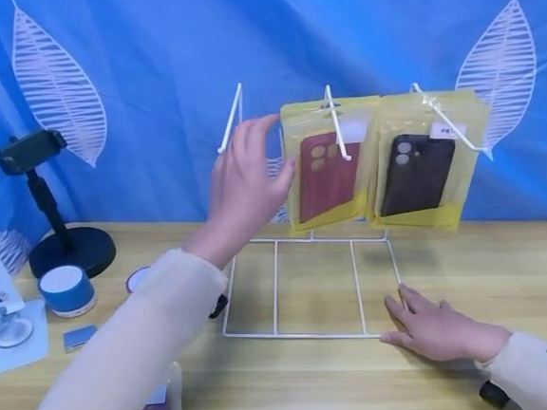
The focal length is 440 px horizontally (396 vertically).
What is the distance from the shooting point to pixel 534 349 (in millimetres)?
413

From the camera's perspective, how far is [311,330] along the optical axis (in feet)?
1.899

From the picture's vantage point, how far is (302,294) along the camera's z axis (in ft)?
2.090

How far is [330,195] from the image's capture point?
1.937 feet

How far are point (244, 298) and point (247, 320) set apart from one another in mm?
45

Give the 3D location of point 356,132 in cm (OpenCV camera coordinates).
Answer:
(10.0, -9.6, 53.5)

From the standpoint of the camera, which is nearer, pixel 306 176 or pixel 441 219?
pixel 306 176

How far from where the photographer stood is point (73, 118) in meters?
0.667

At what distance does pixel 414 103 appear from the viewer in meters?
0.514

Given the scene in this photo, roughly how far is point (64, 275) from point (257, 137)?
36.7cm

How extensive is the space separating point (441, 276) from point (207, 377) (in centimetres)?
38.1

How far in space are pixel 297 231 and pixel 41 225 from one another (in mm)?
467

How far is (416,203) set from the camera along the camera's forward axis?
23.59 inches

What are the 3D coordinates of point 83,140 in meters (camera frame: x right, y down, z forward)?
(-0.286, -0.107, 0.688)

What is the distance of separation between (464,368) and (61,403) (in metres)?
0.445

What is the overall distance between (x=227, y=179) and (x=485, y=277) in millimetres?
454

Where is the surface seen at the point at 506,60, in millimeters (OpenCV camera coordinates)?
(322, -219, 618)

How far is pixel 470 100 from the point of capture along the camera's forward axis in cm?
53.2

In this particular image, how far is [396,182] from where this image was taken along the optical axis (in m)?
0.583
